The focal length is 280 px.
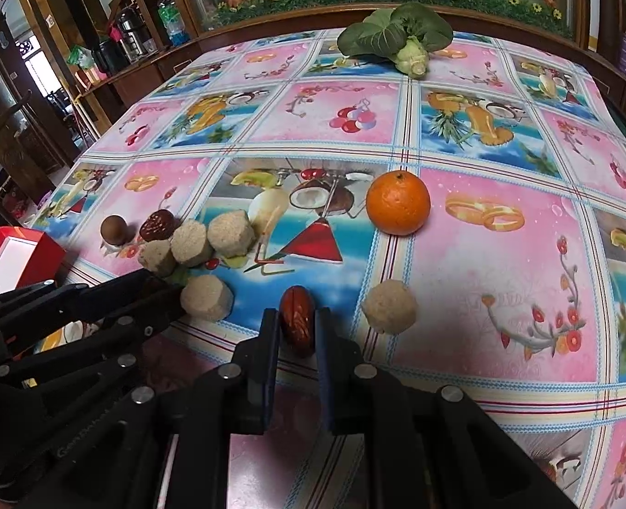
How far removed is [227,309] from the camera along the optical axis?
137 millimetres

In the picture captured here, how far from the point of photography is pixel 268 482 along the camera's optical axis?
0.089 meters

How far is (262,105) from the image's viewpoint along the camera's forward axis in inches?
10.58

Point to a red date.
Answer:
(296, 319)

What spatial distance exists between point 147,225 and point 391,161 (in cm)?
17.4

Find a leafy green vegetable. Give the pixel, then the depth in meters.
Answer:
[398,37], 0.231 meters

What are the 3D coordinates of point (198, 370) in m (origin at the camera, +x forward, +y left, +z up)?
(0.124, 0.055, -0.058)

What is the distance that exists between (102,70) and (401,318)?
1.863 m

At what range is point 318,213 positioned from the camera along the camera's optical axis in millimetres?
167

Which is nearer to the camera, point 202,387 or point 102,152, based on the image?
point 202,387

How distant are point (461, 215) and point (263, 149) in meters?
0.156

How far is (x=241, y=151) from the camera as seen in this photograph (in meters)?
0.221

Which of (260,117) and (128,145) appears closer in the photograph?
(260,117)

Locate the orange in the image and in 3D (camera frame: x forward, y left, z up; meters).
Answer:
[398, 203], at (0.128, -0.040, 0.024)

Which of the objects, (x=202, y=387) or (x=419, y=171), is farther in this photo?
(x=419, y=171)

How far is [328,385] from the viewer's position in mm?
74

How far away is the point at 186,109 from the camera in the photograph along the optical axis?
0.316m

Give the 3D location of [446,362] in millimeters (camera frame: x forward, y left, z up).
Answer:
(108, -59, -47)

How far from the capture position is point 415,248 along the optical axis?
0.466ft

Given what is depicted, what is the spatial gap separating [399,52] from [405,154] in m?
0.165
